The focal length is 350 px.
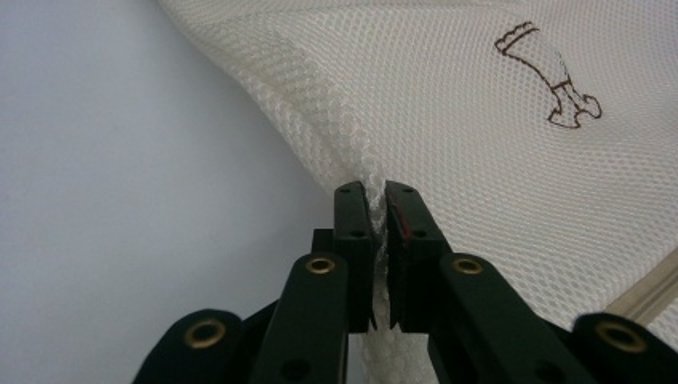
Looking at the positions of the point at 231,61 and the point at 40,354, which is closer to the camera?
the point at 40,354

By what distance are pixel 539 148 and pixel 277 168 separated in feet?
0.492

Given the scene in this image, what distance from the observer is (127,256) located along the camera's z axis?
146 mm

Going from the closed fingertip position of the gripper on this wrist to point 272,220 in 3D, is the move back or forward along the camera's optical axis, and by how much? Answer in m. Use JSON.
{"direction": "forward", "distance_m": 0.045}

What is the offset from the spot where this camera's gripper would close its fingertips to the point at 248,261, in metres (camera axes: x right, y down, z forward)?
(-0.048, 0.022, 0.034)

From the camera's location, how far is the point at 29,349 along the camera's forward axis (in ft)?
0.413

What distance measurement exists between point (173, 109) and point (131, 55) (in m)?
0.050

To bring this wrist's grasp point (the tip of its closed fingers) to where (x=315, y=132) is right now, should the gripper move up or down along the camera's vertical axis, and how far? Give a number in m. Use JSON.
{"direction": "up", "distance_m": 0.033}

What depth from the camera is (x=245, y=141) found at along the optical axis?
0.180 meters

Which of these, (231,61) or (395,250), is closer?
(395,250)

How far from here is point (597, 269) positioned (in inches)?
6.38

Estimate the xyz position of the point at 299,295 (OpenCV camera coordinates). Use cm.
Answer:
(-0.8, 2.0, 6.6)

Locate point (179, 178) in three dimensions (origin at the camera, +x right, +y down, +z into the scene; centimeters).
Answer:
(-7.6, -0.7, 16.5)

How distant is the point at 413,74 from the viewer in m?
0.195

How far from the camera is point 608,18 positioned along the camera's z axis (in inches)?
10.27

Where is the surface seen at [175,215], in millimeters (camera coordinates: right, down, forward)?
(-74, 10, 156)

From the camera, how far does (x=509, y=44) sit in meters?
0.222

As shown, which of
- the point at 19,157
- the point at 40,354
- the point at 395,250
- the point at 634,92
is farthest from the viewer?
the point at 634,92

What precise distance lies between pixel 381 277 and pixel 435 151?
0.103 metres

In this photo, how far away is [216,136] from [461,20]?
16.7 centimetres

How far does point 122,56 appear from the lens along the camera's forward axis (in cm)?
19.8

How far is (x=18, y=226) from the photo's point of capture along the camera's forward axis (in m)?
0.148

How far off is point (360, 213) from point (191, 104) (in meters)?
0.139

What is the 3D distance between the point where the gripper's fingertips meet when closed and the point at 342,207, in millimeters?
21

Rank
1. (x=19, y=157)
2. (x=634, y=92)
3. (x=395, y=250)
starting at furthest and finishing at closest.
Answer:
(x=634, y=92) → (x=19, y=157) → (x=395, y=250)

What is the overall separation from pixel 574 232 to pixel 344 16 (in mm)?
165

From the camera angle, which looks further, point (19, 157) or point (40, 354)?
point (19, 157)
